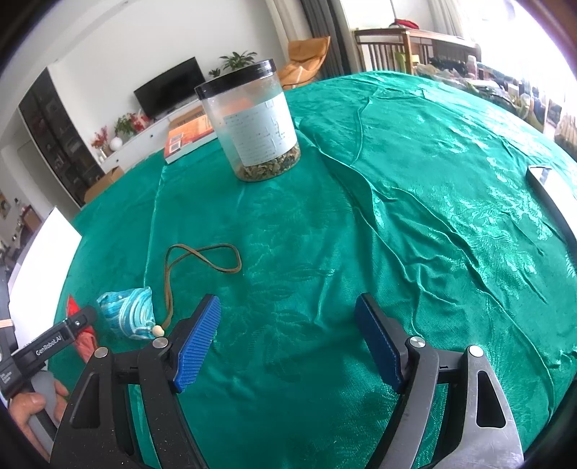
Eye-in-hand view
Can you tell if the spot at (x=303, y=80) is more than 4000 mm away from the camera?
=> Nope
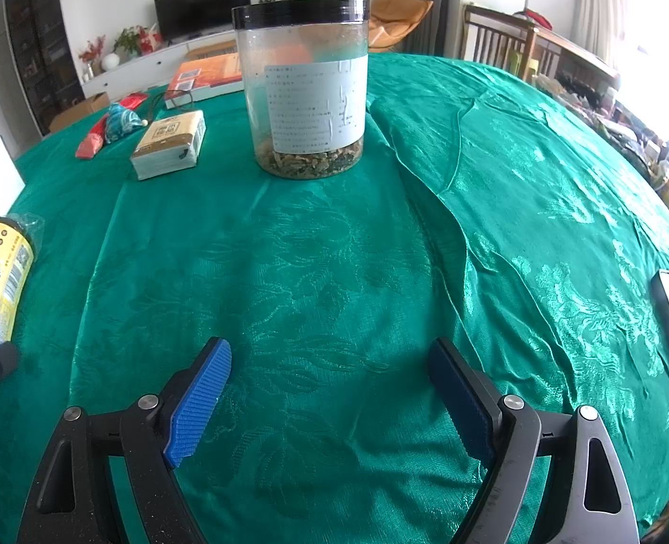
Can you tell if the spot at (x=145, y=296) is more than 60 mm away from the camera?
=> Yep
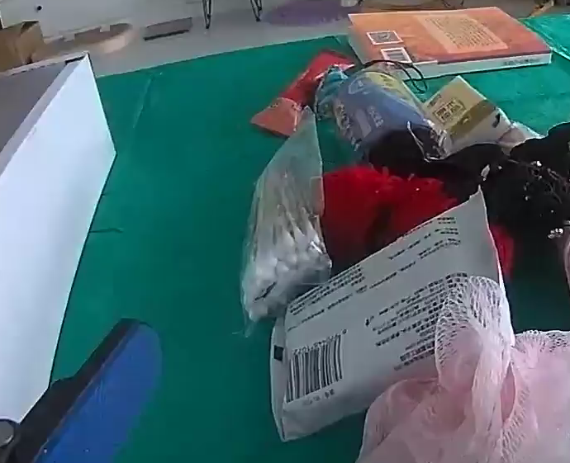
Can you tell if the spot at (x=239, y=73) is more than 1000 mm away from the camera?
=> Nope
